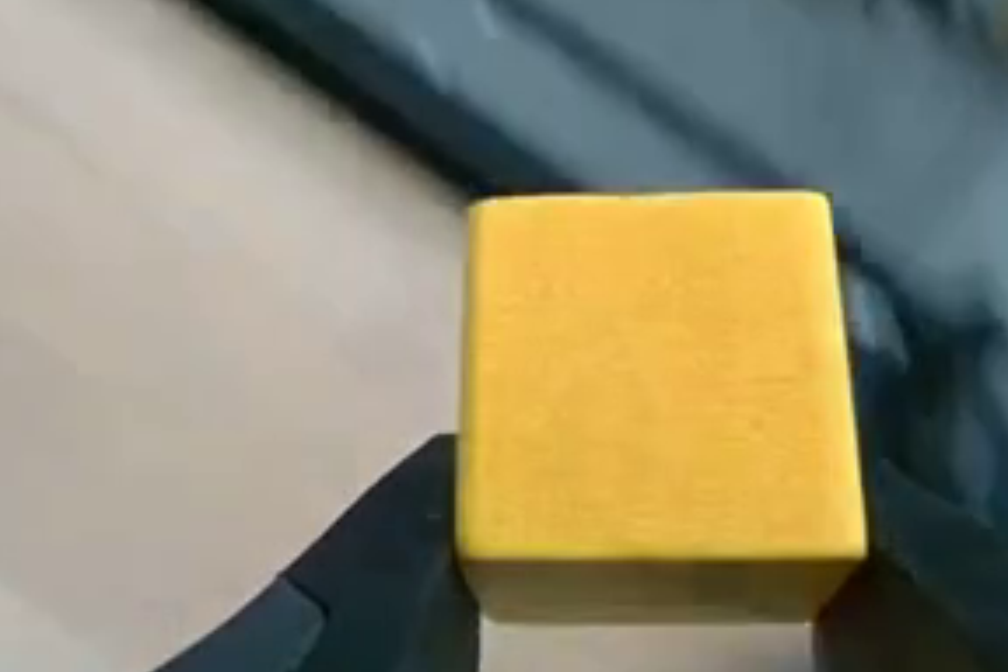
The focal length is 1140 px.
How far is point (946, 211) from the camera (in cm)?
190.4
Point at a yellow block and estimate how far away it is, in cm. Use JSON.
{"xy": [659, 505], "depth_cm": 8.4}
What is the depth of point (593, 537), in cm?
8.3
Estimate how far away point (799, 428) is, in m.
0.09
